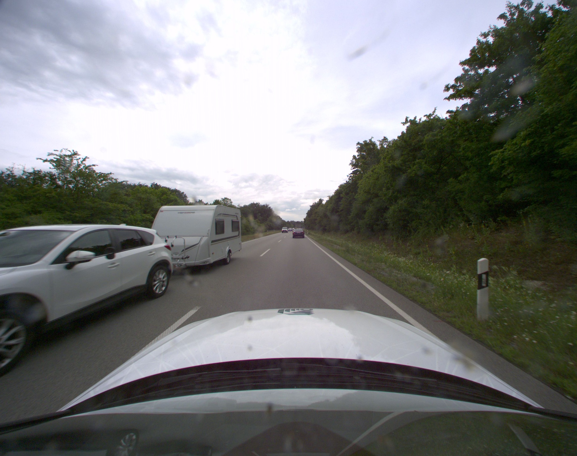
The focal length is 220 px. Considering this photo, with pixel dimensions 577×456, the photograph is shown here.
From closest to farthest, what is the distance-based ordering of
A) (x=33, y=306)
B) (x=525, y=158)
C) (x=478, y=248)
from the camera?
1. (x=33, y=306)
2. (x=525, y=158)
3. (x=478, y=248)

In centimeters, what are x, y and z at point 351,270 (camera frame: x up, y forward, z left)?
(-153, 760, -209)

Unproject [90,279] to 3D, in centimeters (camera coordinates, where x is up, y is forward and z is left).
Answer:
(-80, 330, 309)

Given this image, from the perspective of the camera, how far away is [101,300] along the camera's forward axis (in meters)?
3.45

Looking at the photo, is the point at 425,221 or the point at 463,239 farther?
the point at 425,221

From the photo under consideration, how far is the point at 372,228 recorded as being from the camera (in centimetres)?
2040

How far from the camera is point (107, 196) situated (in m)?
21.0

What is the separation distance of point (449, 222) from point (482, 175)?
270cm

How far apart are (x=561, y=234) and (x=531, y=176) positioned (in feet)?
7.13

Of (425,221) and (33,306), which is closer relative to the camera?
(33,306)

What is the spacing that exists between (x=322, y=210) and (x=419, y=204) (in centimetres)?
3890

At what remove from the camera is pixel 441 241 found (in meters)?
11.2

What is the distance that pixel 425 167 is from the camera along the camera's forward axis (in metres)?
12.5

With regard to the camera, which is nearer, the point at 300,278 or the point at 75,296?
the point at 75,296

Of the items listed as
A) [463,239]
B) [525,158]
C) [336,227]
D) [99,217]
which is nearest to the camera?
[525,158]

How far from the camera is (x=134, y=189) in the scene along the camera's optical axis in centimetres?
3068

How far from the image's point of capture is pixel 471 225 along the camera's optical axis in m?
10.3

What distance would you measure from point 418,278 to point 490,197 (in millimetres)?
6290

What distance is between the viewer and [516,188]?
784 centimetres

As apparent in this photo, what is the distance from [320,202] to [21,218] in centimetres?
7081

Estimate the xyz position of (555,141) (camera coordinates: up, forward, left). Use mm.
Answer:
(2305, 5923, -7215)

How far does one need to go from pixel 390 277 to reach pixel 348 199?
25461mm

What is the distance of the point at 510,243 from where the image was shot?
7758mm
